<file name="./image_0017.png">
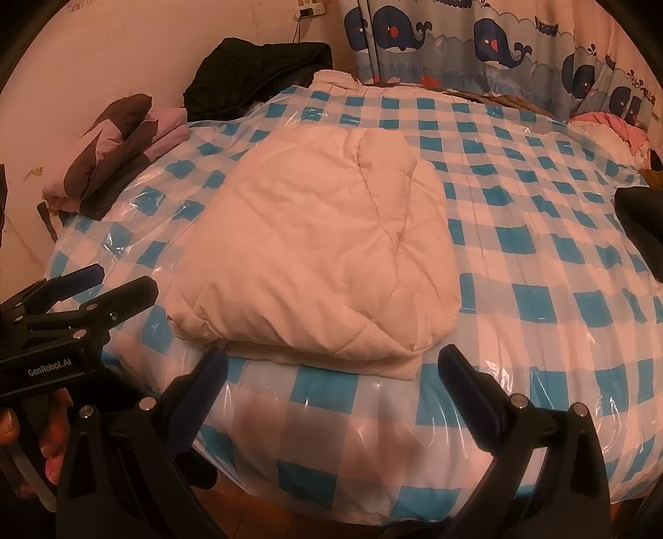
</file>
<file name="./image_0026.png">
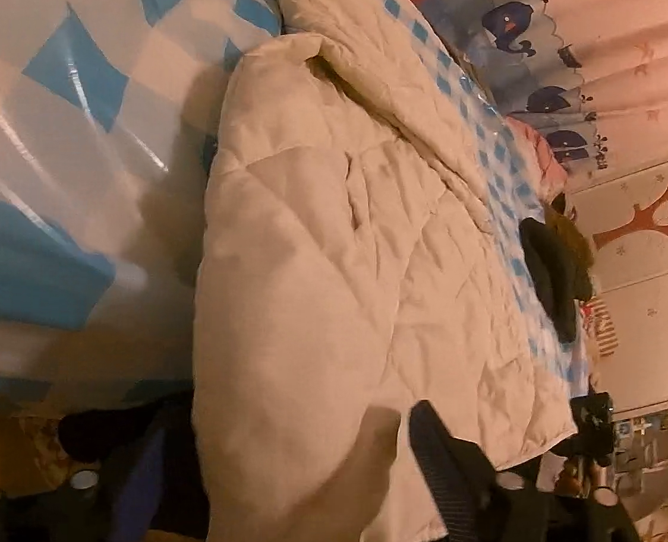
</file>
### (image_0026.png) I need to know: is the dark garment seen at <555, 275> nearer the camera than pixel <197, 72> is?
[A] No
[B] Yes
[A]

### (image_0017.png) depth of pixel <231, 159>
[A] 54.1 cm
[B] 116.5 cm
[A]

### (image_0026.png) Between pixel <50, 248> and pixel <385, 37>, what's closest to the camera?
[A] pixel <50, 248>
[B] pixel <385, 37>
[A]

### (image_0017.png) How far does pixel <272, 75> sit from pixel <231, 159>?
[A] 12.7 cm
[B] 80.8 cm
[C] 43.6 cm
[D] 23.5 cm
[C]

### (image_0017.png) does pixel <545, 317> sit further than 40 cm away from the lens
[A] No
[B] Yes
[A]

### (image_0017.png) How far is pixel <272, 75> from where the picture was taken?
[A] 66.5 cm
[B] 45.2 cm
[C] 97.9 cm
[A]

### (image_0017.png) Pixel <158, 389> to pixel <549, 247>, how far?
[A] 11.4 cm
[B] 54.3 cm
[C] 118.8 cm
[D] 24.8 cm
[B]

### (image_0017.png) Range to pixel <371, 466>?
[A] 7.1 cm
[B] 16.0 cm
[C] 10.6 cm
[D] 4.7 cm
[B]

